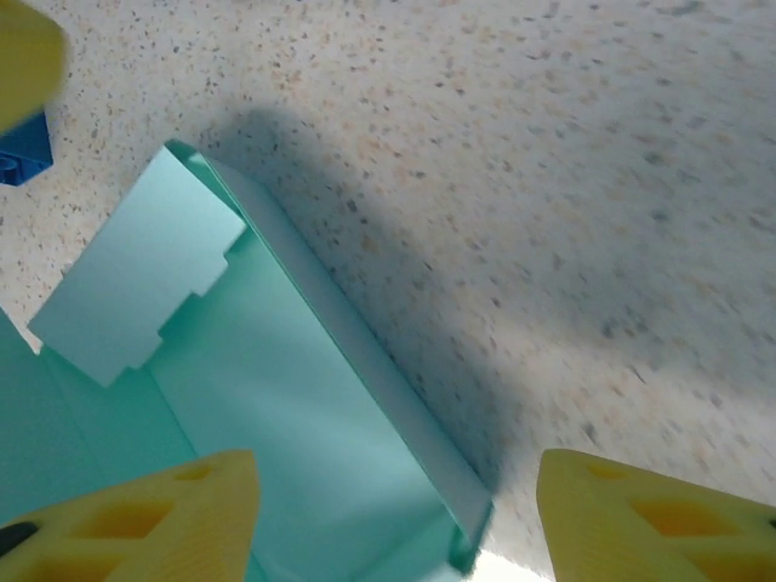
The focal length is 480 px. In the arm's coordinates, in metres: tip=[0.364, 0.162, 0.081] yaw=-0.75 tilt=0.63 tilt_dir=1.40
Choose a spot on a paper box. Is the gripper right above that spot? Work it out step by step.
Paper box: pixel (244, 388)
Going straight down, the gripper lands at: (476, 410)
Error right in the image ≈ -0.096 m
Error up in the image ≈ 0.003 m
Image right, in the arm's axes = (cos(yaw), sin(yaw)) = (cos(-0.75), sin(-0.75)) = (0.732, -0.682)
Image up, in the arm's axes = (-sin(yaw), cos(yaw)) = (0.682, 0.732)
Move = error right × image right + error up × image up = -0.096 × (0.732, -0.682) + 0.003 × (0.682, 0.732) = (-0.068, 0.068) m
New position = tip + move = (0.364, 0.162) + (-0.068, 0.068) = (0.296, 0.230) m
Distance to move = √((-0.068)² + 0.068²) = 0.096 m
Lined up (within 0.02 m)? 0.096 ≥ 0.02, so no
